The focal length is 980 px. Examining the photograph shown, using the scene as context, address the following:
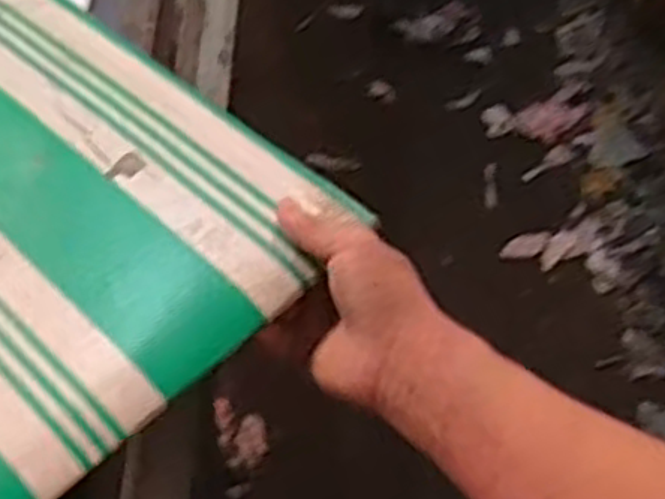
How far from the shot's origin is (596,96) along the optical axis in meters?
1.96

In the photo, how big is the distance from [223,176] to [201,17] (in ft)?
0.75

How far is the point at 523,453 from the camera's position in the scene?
523mm

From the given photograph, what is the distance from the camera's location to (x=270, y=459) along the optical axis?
1539 mm

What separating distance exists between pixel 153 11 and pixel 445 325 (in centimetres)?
41.1

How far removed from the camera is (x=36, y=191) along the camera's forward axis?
0.65 meters

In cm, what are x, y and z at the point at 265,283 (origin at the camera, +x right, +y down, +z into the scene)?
(-4.2, 2.1, 60.8)

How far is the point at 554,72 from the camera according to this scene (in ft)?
6.56

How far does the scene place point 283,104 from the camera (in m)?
2.04

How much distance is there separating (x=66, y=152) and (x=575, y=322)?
117.7cm

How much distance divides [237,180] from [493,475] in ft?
0.82

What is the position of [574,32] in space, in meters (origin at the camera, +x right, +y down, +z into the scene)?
(0.468, -0.431, 2.094)

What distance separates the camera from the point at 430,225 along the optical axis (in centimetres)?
198.2

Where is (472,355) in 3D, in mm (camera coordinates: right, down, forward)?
(74, 58, 552)

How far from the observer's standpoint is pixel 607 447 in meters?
0.51

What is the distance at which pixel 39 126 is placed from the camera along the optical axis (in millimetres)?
680
